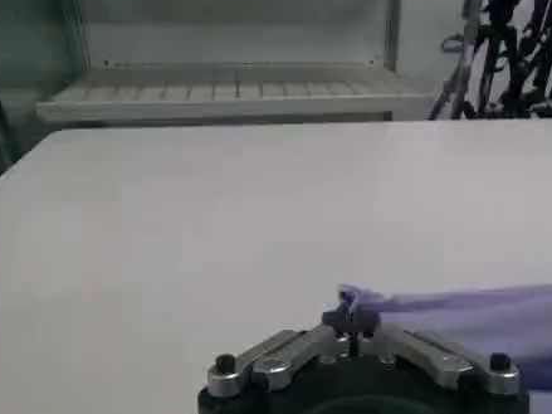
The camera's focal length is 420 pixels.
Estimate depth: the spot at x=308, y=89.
105.3 cm
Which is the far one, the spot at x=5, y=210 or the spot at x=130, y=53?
the spot at x=130, y=53
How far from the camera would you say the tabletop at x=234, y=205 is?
41.5 cm
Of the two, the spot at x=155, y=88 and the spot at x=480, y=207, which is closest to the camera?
the spot at x=480, y=207
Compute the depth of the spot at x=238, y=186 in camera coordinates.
45.0 cm
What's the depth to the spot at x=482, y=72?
116.5 cm
